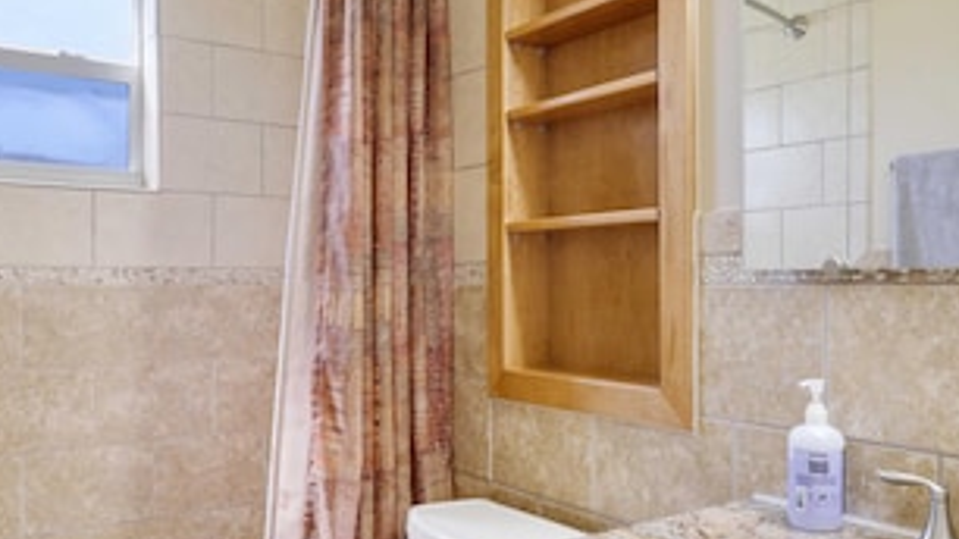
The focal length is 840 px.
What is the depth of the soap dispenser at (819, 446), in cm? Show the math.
Endpoints: (815, 378), (815, 533)
True span: about 20.8 cm
Apparent span = 533 - 378 = 155 px
Depth = focal length * true span / apparent span = 840 * 20.8 / 155 = 112.7 cm
